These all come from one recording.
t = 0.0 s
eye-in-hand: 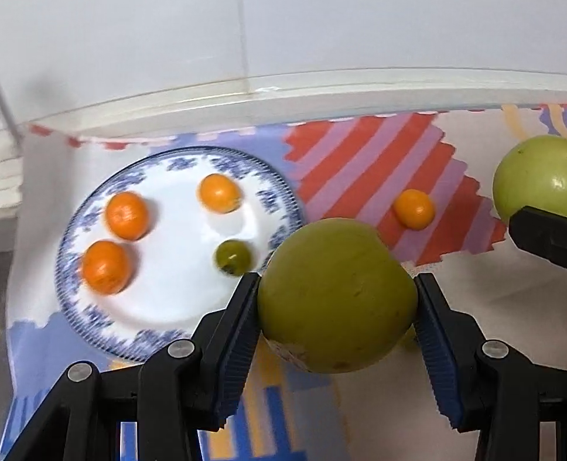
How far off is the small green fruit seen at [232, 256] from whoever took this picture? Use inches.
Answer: 9.8 inches
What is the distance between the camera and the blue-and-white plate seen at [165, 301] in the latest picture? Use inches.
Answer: 10.0 inches
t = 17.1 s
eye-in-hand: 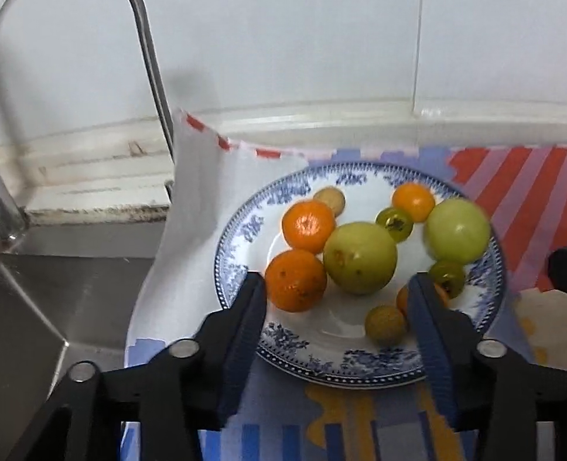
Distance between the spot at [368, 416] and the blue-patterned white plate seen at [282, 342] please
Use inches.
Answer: 2.7 inches
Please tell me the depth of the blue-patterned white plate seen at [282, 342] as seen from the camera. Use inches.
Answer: 8.5 inches
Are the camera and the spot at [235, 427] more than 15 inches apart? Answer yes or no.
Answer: No
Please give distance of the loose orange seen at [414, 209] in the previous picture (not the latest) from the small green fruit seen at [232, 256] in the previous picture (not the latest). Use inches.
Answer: 5.6 inches
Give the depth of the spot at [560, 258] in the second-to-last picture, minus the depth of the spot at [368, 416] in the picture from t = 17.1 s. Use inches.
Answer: -3.1 inches
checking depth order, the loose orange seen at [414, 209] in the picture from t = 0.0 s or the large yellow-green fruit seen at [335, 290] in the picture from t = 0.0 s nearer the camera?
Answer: The large yellow-green fruit
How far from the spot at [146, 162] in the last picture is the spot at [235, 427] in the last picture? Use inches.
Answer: 11.7 inches
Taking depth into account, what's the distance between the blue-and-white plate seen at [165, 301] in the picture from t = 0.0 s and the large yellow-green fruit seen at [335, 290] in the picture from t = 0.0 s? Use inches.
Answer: 7.7 inches
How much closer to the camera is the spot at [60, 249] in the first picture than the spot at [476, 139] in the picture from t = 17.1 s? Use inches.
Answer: 2.5 inches
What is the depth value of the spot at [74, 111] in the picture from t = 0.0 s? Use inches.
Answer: 13.5 inches
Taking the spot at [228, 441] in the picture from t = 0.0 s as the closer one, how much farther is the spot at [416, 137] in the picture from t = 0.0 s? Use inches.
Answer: 6.6 inches
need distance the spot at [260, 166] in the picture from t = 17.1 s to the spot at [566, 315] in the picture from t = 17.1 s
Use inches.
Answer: 11.7 inches
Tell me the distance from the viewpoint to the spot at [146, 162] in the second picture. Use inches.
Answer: 15.0 inches
